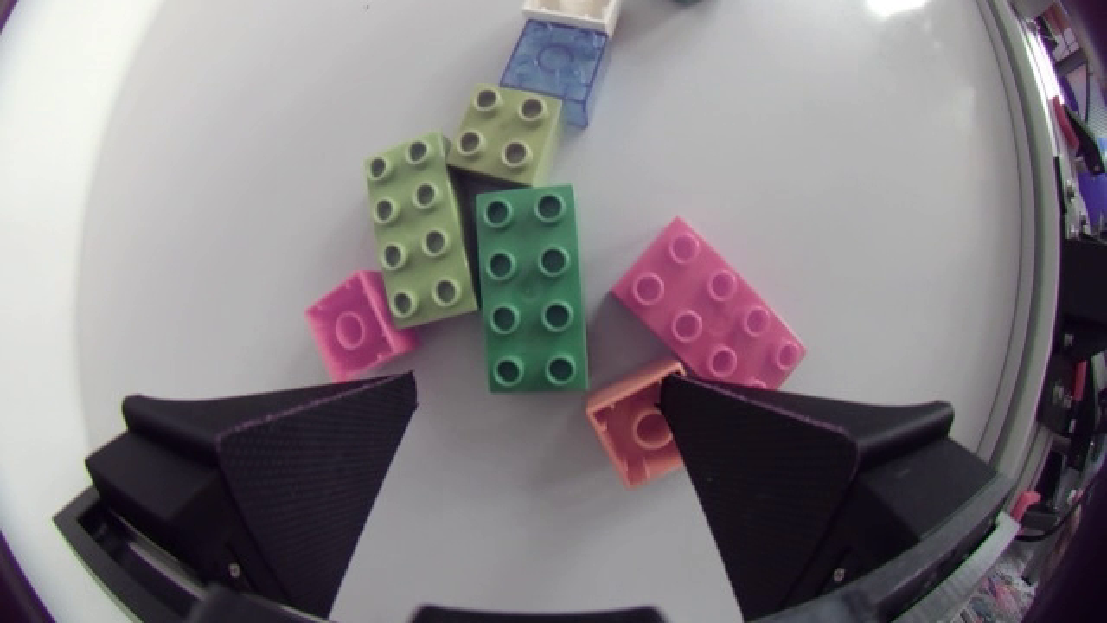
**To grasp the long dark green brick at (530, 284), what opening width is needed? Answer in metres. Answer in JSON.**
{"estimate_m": 0.030}

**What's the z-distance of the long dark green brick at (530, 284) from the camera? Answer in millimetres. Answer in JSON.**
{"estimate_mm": 116}

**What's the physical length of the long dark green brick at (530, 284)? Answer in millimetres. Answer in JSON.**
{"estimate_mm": 60}

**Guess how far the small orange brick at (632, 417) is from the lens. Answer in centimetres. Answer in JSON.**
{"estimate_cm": 11.4}

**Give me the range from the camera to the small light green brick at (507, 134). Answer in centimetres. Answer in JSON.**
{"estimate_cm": 11.9}

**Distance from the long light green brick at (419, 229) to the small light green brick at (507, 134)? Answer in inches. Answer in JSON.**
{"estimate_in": 1.6}

